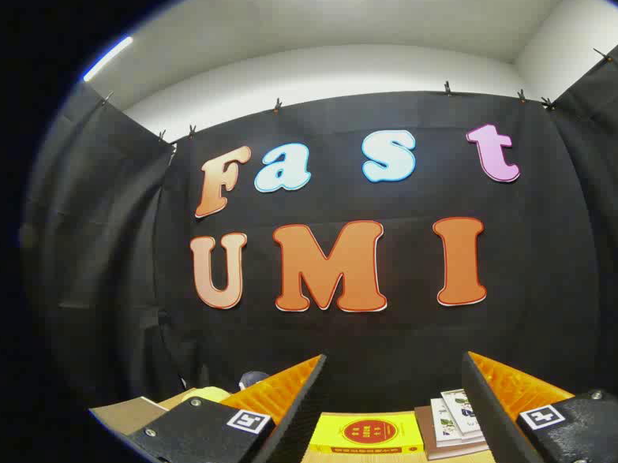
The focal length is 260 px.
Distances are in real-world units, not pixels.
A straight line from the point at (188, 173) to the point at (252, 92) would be 66.8 centimetres long.
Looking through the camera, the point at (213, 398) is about 52.8 centimetres away.
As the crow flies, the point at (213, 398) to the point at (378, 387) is 50.1 centimetres.
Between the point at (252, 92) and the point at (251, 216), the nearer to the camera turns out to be the point at (251, 216).
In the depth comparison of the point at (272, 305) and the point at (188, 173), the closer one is the point at (272, 305).
